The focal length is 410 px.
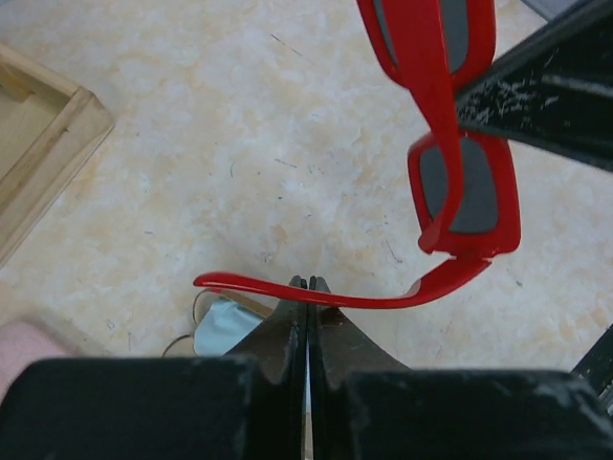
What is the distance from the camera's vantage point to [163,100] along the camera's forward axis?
443 millimetres

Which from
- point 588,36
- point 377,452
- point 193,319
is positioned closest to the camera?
point 377,452

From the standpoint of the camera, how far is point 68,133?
0.377 m

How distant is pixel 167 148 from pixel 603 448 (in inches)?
17.38

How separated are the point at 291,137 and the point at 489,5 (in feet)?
1.023

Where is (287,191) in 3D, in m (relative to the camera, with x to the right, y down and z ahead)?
(-0.019, -0.039, 0.415)

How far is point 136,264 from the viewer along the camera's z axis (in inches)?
15.19

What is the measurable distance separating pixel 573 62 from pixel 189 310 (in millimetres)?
338

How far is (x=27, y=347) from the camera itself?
1.075 feet

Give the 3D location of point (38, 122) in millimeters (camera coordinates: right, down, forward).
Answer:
(-278, -112, 422)

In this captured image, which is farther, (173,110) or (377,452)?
(173,110)

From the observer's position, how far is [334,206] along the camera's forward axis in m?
0.412

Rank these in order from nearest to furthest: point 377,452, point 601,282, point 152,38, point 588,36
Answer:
point 377,452 → point 588,36 → point 601,282 → point 152,38

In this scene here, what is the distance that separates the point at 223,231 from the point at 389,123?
8.34 inches

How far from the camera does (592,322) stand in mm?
386

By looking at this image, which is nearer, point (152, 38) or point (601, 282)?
point (601, 282)

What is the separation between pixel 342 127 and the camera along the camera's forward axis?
1.447 feet

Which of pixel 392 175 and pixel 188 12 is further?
pixel 188 12

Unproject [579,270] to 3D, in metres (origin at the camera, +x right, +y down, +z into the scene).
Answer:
(0.271, 0.040, 0.401)

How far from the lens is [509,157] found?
0.162 m

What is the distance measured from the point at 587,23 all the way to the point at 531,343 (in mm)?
336

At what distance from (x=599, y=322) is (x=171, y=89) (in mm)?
496

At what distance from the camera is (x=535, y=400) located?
32 mm
